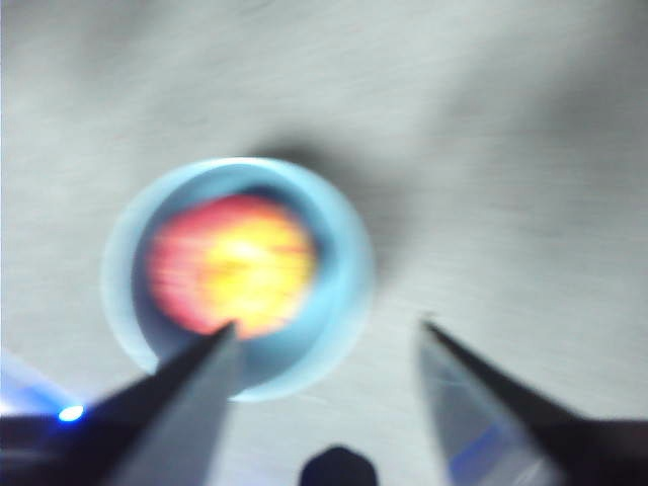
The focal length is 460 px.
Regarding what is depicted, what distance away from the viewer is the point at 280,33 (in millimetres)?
260

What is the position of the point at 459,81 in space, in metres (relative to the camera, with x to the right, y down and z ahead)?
(0.073, -0.092, 0.263)

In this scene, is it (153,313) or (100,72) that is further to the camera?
(100,72)

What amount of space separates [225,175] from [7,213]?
0.491ft

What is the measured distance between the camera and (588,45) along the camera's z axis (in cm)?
25.9

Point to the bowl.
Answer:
(344, 303)

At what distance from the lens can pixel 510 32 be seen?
0.259 metres

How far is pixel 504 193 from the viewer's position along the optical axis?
27.1 cm

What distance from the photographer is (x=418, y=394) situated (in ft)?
0.938

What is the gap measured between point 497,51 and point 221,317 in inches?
8.27

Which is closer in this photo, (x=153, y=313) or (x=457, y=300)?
(x=153, y=313)

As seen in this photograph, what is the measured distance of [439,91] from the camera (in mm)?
264

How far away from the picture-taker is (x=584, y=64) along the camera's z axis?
0.261m

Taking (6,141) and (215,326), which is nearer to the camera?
(215,326)

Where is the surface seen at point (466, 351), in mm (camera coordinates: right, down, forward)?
(31, 26, 107)

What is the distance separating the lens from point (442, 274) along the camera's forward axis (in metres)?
0.277

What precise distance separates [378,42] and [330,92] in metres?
0.039

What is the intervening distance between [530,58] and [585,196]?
0.087 m
